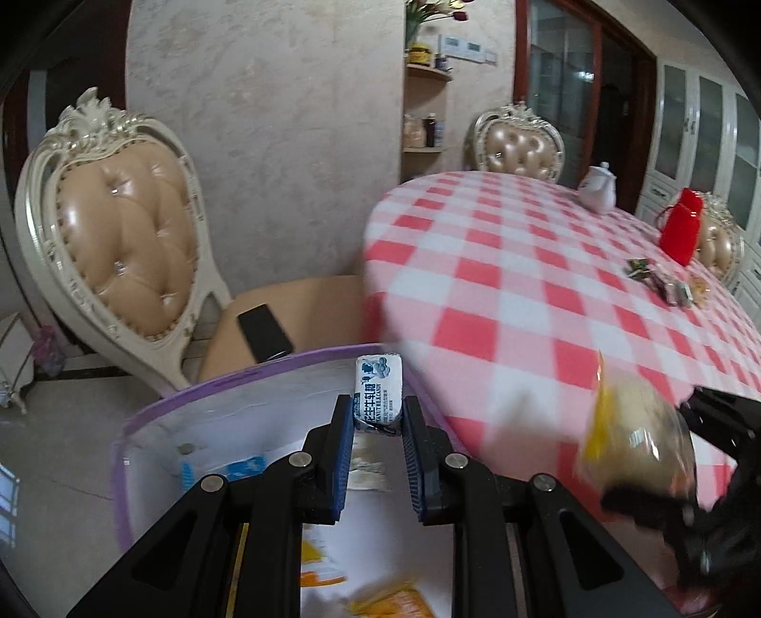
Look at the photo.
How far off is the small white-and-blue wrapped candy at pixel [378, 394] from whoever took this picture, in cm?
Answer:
11.8 cm
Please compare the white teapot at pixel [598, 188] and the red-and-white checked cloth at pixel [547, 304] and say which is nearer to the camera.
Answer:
the red-and-white checked cloth
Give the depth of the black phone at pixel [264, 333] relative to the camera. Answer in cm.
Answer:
55.8 cm
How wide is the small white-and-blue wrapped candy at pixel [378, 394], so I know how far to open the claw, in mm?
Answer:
20 mm
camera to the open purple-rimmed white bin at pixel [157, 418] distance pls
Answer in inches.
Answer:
6.8 in
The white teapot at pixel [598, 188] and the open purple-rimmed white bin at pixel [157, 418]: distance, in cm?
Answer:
100.8 cm
